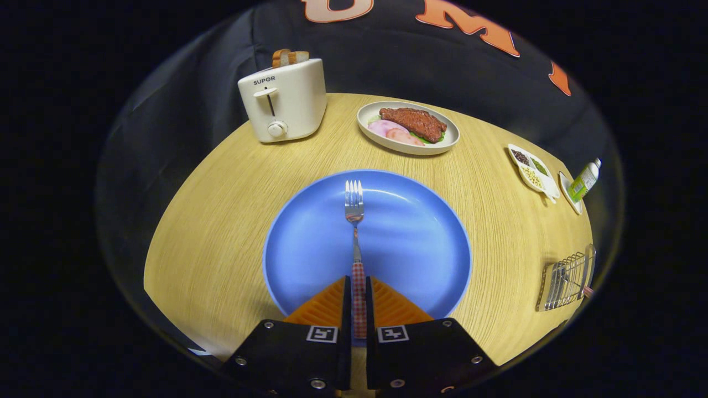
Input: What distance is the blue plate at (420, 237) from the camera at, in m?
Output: About 0.189 m.
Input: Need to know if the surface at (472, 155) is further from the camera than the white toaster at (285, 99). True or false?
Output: true
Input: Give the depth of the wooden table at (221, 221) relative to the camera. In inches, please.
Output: That's 8.0 in.
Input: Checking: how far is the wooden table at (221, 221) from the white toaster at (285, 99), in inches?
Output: They're about 9.0 in apart.
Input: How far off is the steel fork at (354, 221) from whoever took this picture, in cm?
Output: Somewhere near 19.9 cm.
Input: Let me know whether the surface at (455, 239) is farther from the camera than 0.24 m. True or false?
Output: false
